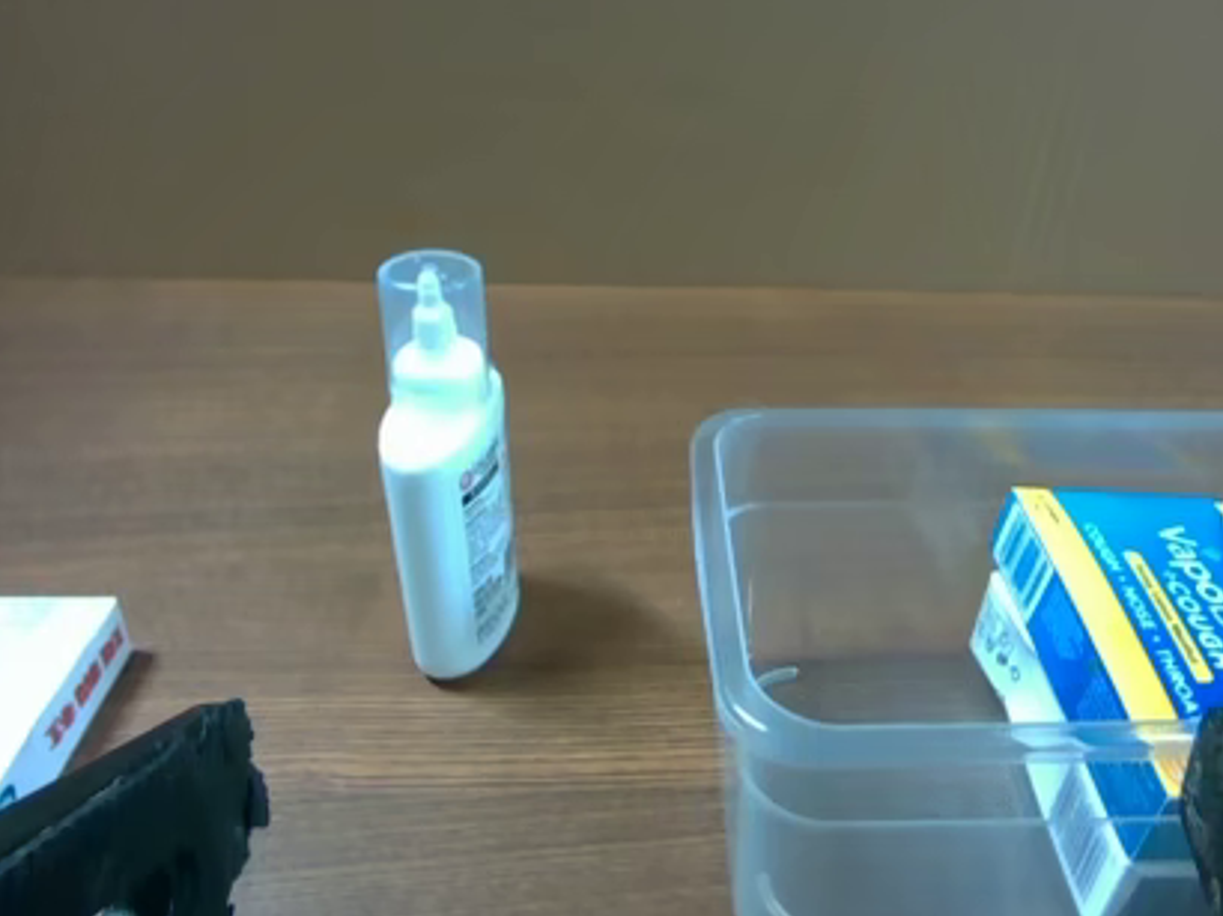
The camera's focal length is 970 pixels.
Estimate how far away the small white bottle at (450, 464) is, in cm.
30.2
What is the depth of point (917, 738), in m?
0.20
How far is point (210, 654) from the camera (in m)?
0.33
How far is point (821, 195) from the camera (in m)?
0.60
